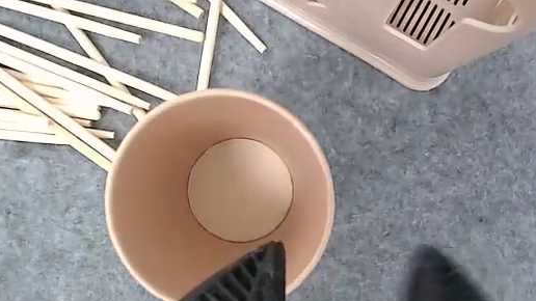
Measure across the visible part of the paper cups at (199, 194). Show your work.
Real size ≈ 8.0 cm
Endpoints: (106, 204), (331, 182)
Size in the image = √((331 - 106)² + (204 - 182)²) = 226 px
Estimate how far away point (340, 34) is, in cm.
26.0
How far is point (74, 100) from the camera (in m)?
0.26
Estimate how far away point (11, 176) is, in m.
0.26
